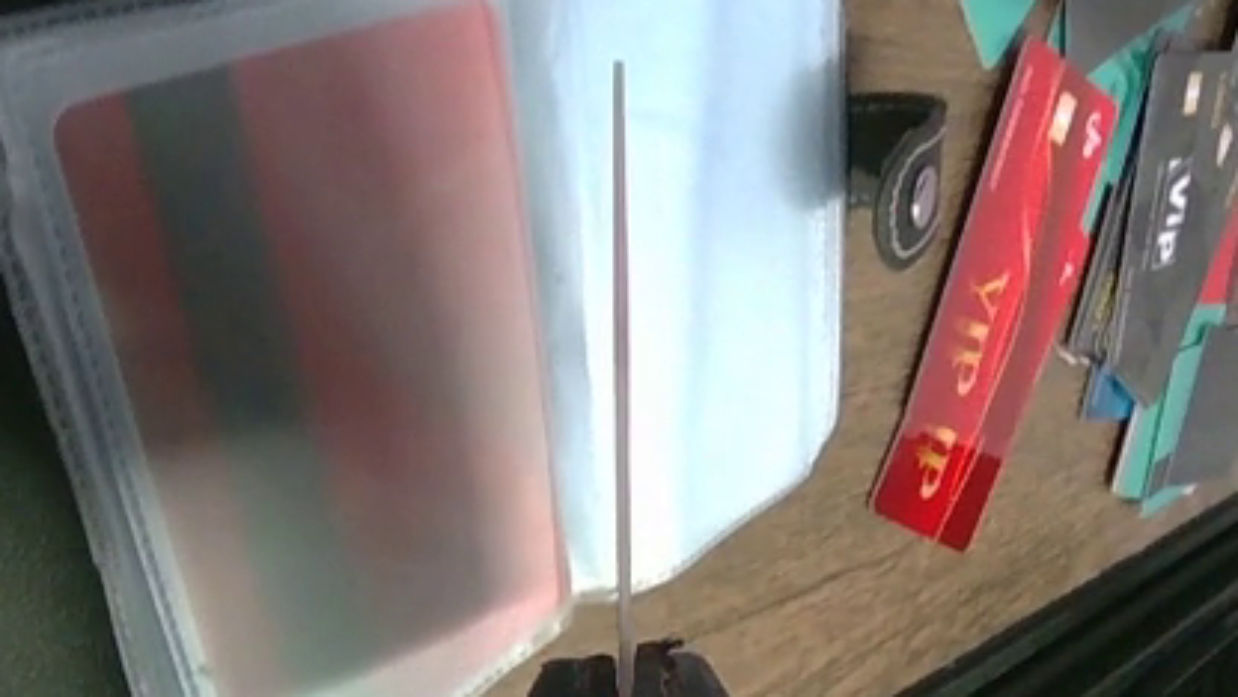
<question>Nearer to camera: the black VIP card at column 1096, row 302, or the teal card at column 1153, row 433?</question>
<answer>black VIP card</answer>
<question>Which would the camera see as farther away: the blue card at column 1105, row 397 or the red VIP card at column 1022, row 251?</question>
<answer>blue card</answer>
